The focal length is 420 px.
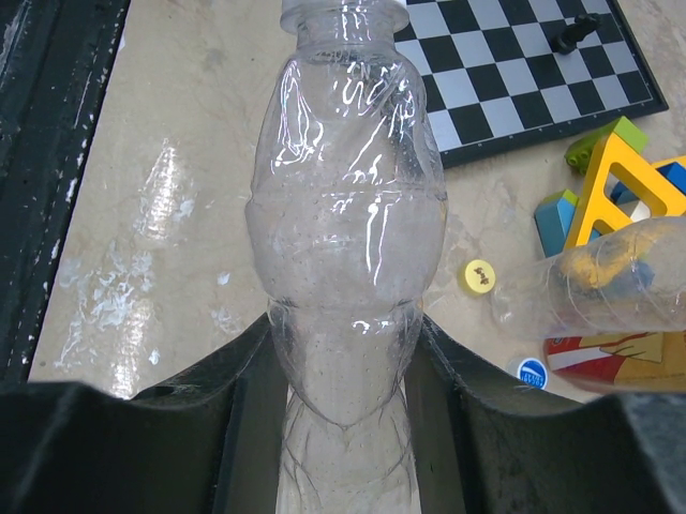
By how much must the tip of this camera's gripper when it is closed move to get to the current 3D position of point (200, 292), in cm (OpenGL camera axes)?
(-10.6, -0.3, -15.1)

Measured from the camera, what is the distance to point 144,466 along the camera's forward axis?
0.165ft

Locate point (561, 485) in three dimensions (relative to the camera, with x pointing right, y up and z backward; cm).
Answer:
(2.3, -2.4, -4.5)

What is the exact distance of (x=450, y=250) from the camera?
36.2 centimetres

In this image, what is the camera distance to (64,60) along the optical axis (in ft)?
1.005

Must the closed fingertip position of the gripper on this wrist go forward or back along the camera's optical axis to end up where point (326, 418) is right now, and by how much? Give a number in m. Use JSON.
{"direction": "back", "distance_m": 0.053}

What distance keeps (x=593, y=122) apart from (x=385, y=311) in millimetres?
419

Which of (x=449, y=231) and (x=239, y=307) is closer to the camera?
(x=239, y=307)

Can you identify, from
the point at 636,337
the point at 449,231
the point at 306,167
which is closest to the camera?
the point at 306,167

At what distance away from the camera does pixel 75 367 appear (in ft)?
0.886

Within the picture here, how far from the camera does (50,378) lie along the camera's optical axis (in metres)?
0.265

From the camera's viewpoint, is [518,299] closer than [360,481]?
No

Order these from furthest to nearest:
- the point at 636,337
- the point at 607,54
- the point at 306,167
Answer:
the point at 607,54 → the point at 636,337 → the point at 306,167

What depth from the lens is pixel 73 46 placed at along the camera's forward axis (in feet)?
1.019

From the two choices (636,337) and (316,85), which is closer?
(316,85)

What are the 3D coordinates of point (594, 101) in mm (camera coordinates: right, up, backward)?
(244, 163, -418)

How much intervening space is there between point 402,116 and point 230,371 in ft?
0.221

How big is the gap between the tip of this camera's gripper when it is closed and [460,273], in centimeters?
22.7

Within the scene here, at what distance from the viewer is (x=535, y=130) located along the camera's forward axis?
1.276ft

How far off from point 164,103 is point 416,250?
0.990ft

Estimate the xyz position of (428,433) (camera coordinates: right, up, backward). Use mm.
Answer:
(19, -41, -102)

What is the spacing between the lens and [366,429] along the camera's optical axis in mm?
97

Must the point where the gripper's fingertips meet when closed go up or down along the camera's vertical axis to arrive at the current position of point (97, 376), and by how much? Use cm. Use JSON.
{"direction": "down", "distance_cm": 5.6}

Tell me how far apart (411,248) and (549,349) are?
311mm

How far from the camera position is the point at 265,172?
0.321ft

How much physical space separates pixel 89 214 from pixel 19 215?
0.132 ft

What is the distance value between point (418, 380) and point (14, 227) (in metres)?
0.294
